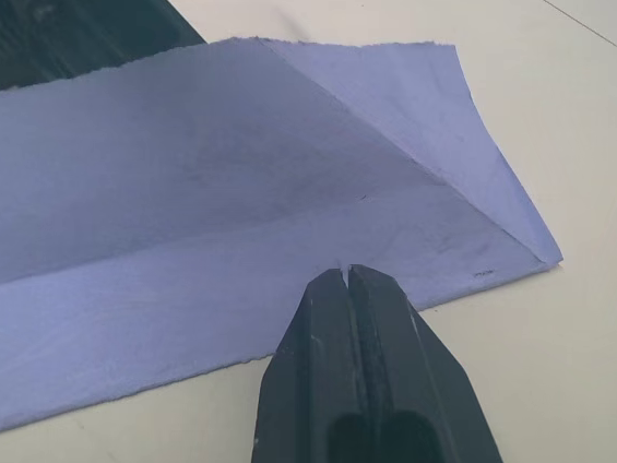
**Question:** What distance separates the surface at (263,144) from the camera? Roughly is fine. Tell me briefly.
**Answer:** 116 millimetres, roughly.

**Question:** Depth of the surface at (460,372) from the viewer? Roughly is fine. Tell me briefly.
**Answer:** 65 millimetres.

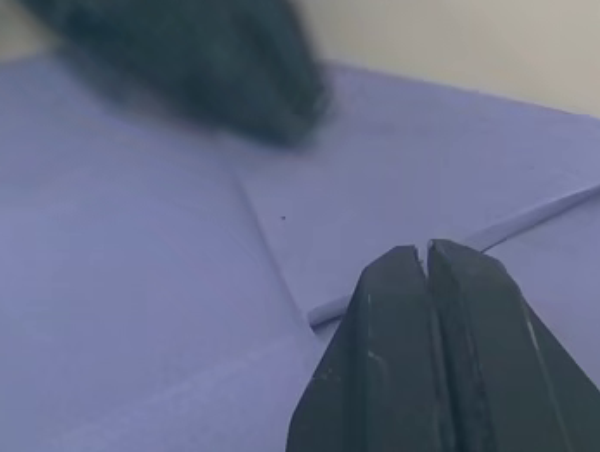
**Question:** What distance separates the surface at (370,153) from the camera? Roughly is fine. Tell me briefly.
**Answer:** 115 millimetres, roughly.

**Question:** Depth of the surface at (108,58) from the viewer? Roughly is fine. Tell me briefly.
**Answer:** 116 millimetres.

